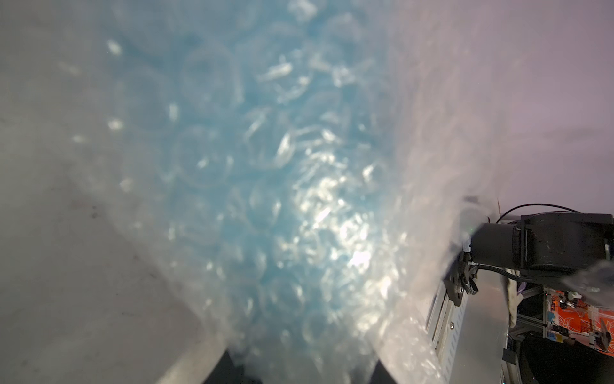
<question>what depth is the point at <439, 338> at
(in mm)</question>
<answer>I'd say 294 millimeters.</answer>
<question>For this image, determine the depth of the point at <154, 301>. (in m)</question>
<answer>0.086 meters.</answer>
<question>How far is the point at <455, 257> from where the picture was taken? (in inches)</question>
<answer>It's roughly 13.2 inches from the lens.</answer>
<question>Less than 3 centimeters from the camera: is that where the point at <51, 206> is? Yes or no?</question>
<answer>no</answer>
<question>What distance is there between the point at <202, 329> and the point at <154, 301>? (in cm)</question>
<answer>About 2.5 centimeters apart.</answer>
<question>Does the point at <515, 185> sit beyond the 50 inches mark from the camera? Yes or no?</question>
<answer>no</answer>
